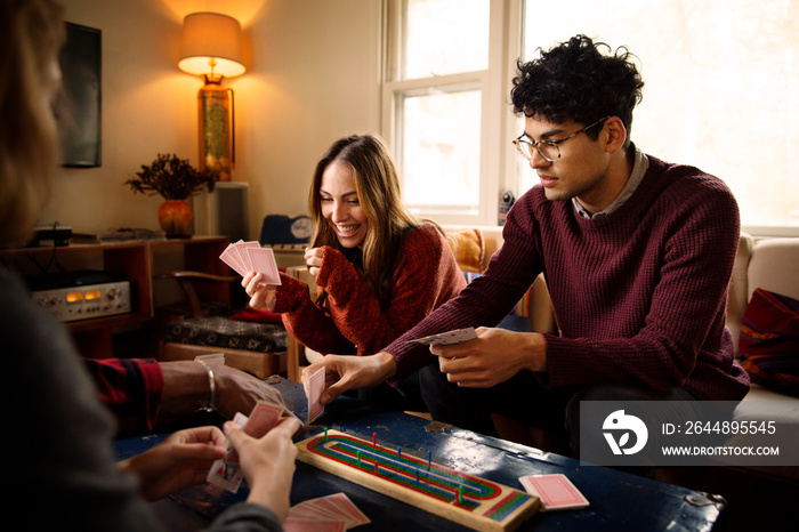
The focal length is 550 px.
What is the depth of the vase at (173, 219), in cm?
348.2
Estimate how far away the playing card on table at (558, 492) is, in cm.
91.6
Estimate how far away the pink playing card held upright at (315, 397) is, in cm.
121.9
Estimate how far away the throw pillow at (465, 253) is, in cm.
249.6
